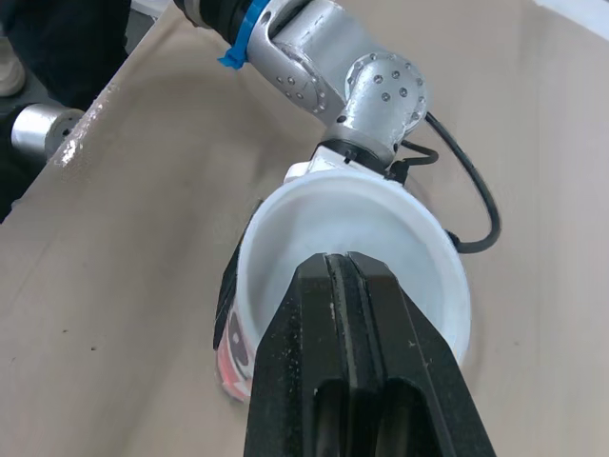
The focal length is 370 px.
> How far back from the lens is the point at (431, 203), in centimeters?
It's 30.8 cm away.
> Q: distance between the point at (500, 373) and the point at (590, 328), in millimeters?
107 mm or so.
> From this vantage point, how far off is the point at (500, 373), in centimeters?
Looks like 27.0 cm.
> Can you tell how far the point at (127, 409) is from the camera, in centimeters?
I'd say 20.1 cm.
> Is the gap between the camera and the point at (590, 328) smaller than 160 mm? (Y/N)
N
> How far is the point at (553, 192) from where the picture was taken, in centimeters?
Its depth is about 36.0 cm.
